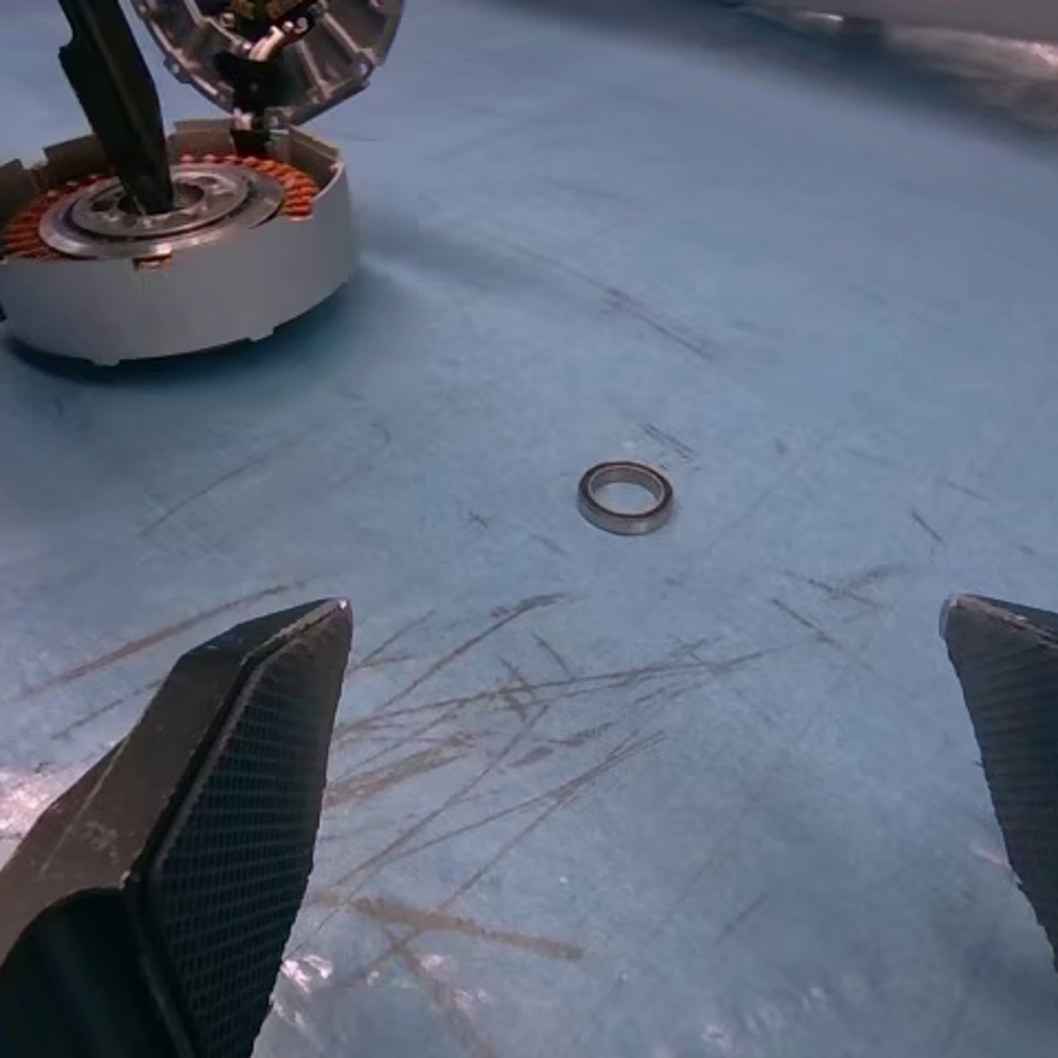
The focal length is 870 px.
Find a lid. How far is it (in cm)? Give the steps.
Pixel: (283, 60)
Edges: (166, 62), (380, 62)
Span in pixels = 380 − 166 = 214 px
Actual span ≈ 6.4 cm
Depth = focal length × actual span ÷ span in pixels = 870 × 6.4 ÷ 214 = 26.0 cm
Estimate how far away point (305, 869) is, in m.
0.088
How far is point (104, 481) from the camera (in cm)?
18.6
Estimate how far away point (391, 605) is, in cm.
16.6
